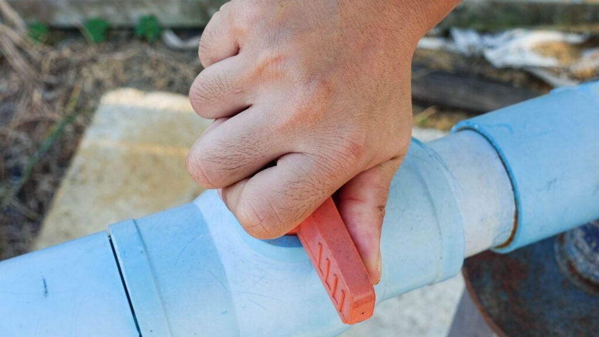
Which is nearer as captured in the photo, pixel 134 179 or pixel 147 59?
pixel 134 179

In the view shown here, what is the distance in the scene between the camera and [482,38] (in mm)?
2947

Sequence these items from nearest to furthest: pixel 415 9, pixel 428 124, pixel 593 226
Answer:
1. pixel 415 9
2. pixel 593 226
3. pixel 428 124

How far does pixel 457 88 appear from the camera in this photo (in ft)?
8.59

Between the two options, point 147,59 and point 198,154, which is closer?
point 198,154

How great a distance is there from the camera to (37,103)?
2600 mm

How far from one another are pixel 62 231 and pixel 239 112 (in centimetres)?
155

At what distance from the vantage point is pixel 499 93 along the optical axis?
8.43ft

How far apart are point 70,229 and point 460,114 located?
1.84 metres

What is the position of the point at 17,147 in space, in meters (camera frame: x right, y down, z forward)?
(-1.31, -0.10, 2.46)

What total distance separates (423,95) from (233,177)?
2064 millimetres

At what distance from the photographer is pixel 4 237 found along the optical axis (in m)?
2.18

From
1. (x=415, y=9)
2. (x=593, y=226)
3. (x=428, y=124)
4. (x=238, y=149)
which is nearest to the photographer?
(x=238, y=149)

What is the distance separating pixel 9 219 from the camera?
223 centimetres

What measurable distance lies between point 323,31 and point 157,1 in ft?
7.93

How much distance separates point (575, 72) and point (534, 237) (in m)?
2.15

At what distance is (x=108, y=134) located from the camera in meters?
2.27

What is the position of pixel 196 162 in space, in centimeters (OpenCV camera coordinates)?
(-14, -1, 70)

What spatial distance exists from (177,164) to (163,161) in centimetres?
6

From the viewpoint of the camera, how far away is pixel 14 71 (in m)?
2.77

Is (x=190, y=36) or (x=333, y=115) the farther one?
(x=190, y=36)

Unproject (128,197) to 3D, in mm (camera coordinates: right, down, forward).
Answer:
(-672, 114, 2082)

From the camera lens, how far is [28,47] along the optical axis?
9.18 feet
